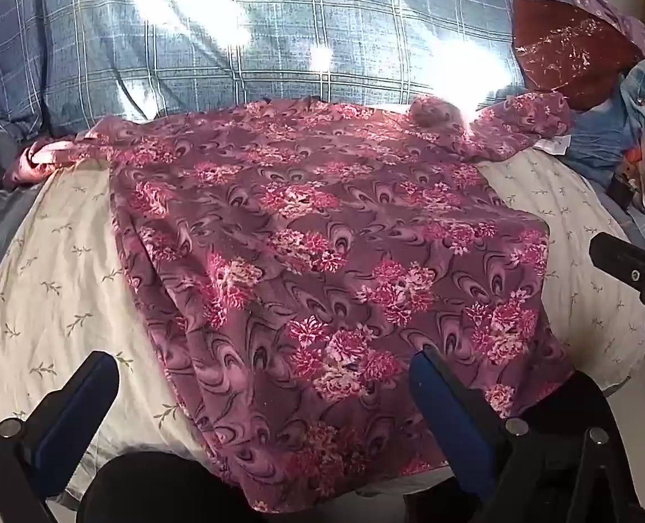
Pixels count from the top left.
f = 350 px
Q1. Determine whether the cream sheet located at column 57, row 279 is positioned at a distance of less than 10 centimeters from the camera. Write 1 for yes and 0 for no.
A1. 0

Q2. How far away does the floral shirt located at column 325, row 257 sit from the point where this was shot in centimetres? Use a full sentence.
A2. From where the picture was taken, the floral shirt located at column 325, row 257 is about 27.3 centimeters away.

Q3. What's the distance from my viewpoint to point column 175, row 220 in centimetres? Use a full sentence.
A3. The camera is separated from point column 175, row 220 by 26.5 centimeters.

